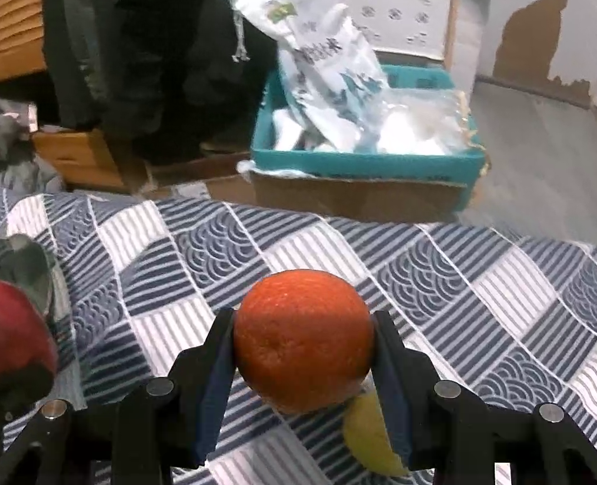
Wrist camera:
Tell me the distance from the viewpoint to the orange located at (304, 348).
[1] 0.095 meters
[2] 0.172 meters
[1]

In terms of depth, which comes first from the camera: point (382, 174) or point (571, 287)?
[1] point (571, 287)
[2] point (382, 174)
[1]

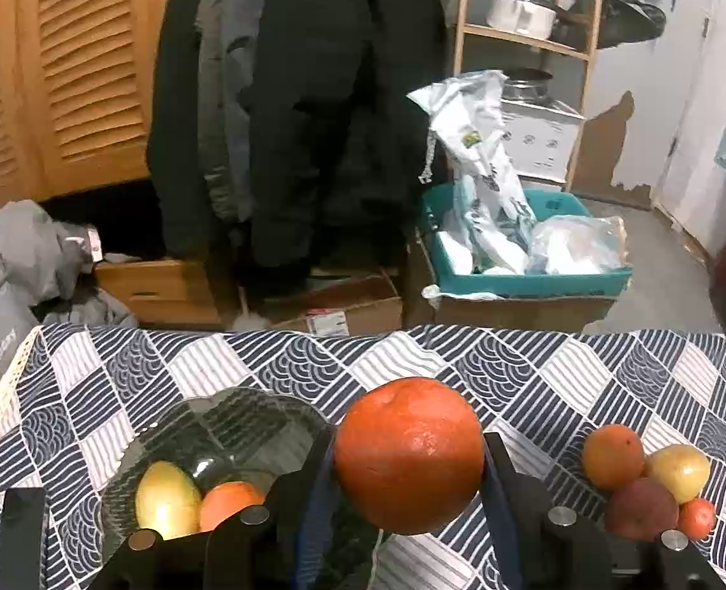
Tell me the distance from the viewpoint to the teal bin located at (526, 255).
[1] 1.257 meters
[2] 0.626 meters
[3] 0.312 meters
[2]

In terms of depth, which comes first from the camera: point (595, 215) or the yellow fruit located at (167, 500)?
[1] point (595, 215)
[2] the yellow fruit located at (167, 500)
[2]

